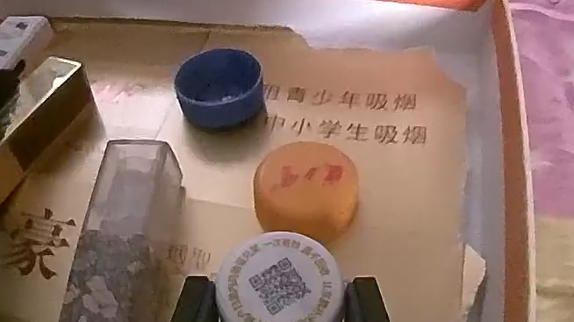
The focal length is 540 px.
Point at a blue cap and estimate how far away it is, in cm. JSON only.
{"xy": [218, 87], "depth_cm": 18.2}
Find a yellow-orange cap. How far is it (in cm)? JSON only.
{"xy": [304, 189], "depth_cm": 14.7}
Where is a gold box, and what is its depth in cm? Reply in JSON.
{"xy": [30, 128], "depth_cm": 16.9}
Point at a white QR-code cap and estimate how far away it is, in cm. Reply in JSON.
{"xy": [281, 296], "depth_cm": 11.6}
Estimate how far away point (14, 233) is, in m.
0.158
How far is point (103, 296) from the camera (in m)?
0.123
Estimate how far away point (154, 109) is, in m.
0.190
